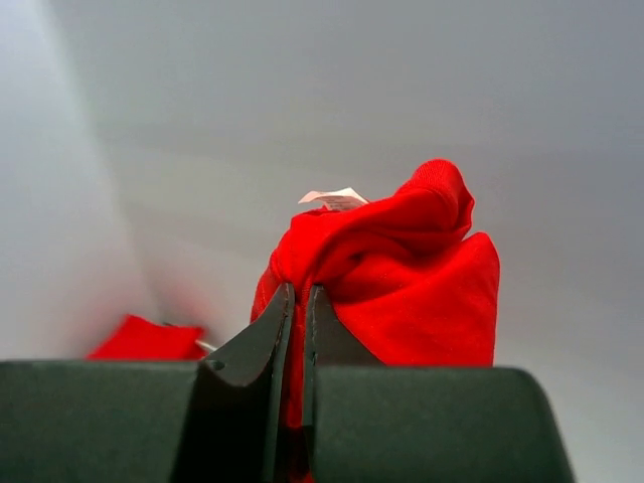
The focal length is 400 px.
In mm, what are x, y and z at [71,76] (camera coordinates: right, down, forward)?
(-521, -355, 811)

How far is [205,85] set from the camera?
0.633 metres

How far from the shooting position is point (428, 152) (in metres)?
0.459

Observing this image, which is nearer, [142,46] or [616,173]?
[616,173]

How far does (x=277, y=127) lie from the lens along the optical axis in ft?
1.909

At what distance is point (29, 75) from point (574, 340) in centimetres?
101.1

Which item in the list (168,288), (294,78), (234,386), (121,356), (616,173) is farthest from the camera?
(168,288)

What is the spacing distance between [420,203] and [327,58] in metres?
0.403

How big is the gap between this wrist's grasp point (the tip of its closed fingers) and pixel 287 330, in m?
0.055

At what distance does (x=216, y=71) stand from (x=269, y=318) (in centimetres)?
59.9

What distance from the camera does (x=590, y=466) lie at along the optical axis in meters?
0.510

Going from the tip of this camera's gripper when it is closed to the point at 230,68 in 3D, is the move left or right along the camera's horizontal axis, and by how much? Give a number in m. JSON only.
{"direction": "left", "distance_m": 0.130}

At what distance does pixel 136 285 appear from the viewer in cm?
103.3

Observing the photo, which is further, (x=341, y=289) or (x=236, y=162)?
(x=236, y=162)

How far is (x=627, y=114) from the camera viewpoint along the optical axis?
0.335m

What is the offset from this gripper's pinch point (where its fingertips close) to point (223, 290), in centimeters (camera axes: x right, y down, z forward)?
(-21.6, 8.0, 74.1)

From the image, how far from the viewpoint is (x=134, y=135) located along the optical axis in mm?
826

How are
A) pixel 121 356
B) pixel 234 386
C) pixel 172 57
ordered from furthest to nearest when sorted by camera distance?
pixel 121 356, pixel 172 57, pixel 234 386

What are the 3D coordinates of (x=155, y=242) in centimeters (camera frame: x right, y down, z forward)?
(-41.5, -1.4, 97.6)

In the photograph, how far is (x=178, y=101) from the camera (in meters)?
0.693

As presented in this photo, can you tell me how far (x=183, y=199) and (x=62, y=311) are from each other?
0.402 m

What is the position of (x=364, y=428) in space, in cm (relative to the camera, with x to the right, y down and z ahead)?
(0.3, 1.4, 3.0)

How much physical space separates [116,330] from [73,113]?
53.4 cm

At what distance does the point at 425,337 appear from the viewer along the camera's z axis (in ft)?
0.431

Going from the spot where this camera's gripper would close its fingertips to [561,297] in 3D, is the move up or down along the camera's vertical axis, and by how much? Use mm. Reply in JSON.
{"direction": "down", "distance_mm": 40}

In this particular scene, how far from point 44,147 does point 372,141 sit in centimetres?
70.4

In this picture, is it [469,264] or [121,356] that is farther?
[121,356]
